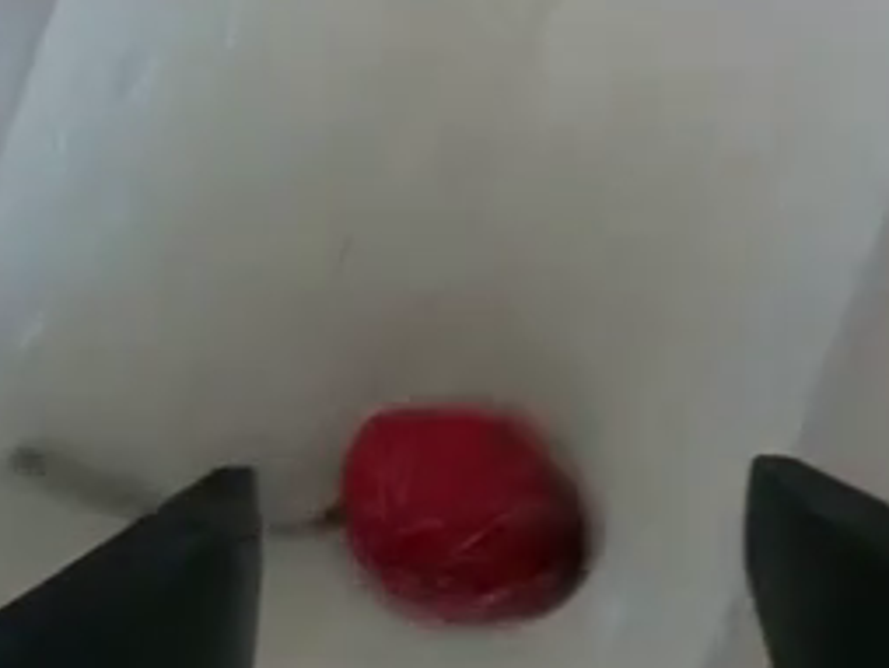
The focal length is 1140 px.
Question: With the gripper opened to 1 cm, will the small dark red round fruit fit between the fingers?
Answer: Nope.

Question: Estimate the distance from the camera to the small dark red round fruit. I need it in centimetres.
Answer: About 10.5 cm.

